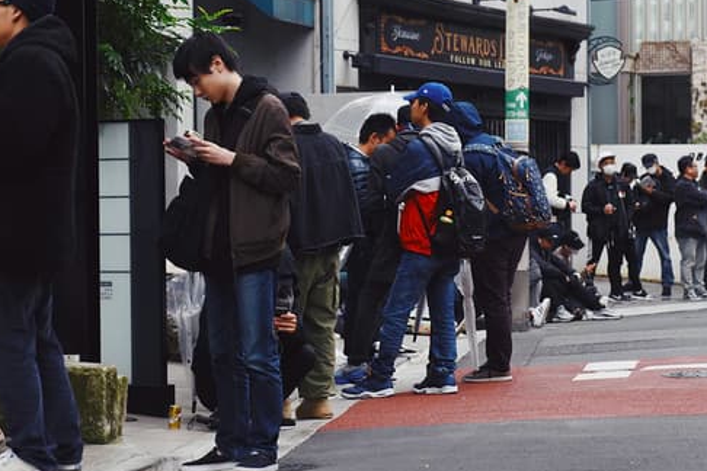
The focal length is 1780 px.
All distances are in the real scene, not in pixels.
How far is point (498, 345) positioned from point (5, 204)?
17.6 feet

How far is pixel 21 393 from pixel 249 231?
1.19 m

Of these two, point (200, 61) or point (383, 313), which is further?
point (383, 313)

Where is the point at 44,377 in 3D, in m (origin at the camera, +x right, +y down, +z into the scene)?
(-1.31, 0.60, 7.58)

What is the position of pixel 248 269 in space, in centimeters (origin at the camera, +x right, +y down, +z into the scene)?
(-46, 15, 773)

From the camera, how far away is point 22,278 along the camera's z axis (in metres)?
7.29

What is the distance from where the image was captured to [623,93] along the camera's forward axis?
35.7 m

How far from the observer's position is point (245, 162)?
7638mm

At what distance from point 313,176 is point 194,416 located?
1498mm

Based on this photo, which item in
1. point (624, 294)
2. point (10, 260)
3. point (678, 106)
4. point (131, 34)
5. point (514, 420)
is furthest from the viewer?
point (678, 106)

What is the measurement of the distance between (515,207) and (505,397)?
4.36 ft

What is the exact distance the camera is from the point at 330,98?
62.4ft

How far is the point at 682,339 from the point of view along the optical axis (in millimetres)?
15141

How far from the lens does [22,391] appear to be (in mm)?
7314

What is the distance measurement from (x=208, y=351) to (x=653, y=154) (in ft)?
53.6

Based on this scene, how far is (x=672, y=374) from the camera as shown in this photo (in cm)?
1177

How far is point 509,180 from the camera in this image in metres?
11.6

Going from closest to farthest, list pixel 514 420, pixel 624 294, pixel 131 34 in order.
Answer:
pixel 514 420 < pixel 131 34 < pixel 624 294

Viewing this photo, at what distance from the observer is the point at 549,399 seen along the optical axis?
35.0 feet

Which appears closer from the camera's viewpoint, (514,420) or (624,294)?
(514,420)

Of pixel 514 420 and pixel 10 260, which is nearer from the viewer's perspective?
pixel 10 260

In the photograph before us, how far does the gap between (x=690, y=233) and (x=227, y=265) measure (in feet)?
49.8

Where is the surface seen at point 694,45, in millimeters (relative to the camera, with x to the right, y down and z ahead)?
(6637, -3694, 34514)
